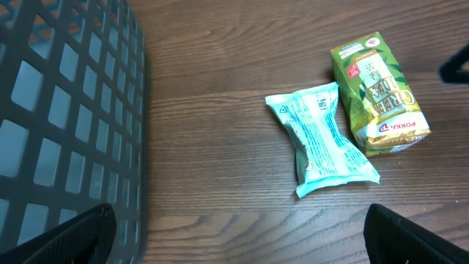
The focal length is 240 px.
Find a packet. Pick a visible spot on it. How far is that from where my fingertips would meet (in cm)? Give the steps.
Where the fingertips would meet: pixel (233, 216), depth ≈ 9.5 cm
Packet: pixel (333, 164), depth ≈ 23.5 cm
Ahead = object depth − fingertip depth = 23.5 − 9.5 = 14.0 cm
Right of the fingertips ≈ 9.7 cm
Down from the fingertips ≈ -0.2 cm
Straight-line distance = √(ahead² + right² + down²) = √(14.0² + 9.7² + (-0.2)²) = 17.0 cm
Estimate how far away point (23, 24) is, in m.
0.129
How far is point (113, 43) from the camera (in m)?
0.233
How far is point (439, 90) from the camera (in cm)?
28.5
